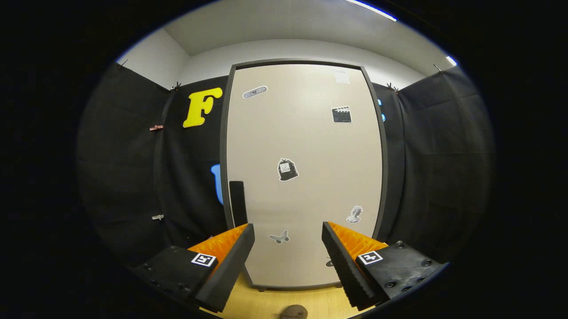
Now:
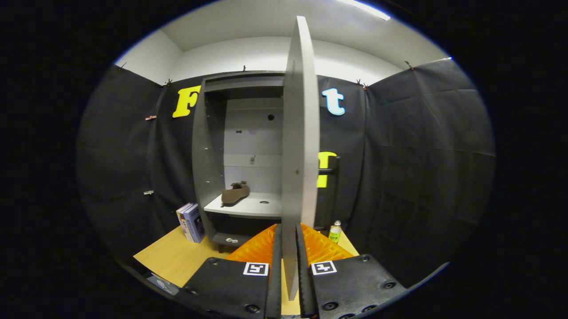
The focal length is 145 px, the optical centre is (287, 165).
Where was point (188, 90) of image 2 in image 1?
[202, 93]
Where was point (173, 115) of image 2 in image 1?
[183, 124]
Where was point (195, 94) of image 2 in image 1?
[210, 98]
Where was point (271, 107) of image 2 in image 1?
hidden
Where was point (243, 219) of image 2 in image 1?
hidden
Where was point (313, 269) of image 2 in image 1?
on the gripper
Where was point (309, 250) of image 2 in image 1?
on the gripper
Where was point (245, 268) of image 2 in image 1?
on the gripper
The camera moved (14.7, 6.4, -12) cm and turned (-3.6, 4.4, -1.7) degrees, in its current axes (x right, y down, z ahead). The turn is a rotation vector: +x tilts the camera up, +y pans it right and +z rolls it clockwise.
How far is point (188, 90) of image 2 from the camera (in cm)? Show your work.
Same point in image 1: (202, 93)
Lens distortion: too large to triangulate
Depth by eye ≈ 75.6 cm
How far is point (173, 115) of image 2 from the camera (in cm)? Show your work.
Same point in image 1: (183, 124)
Lens distortion: too large to triangulate
Depth by eye ≈ 75.7 cm
